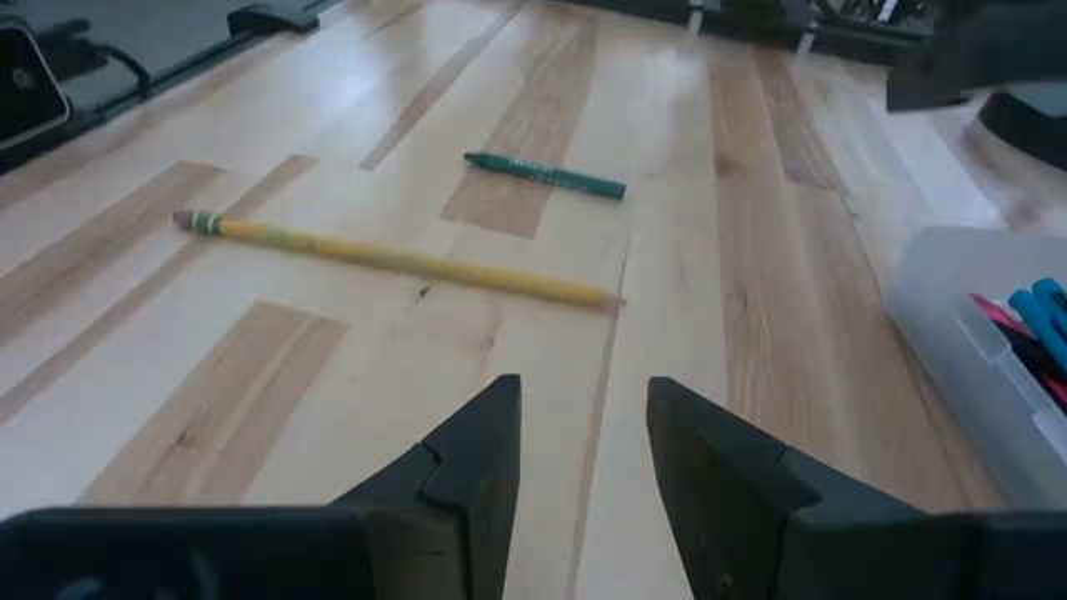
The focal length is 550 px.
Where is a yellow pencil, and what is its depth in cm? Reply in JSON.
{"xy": [360, 252], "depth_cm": 22.2}
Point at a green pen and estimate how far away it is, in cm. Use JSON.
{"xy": [546, 174], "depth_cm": 28.8}
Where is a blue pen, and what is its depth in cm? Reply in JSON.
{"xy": [1024, 300], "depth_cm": 20.4}
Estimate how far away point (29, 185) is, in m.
0.236
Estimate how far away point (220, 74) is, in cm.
33.8
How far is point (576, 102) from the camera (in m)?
0.369
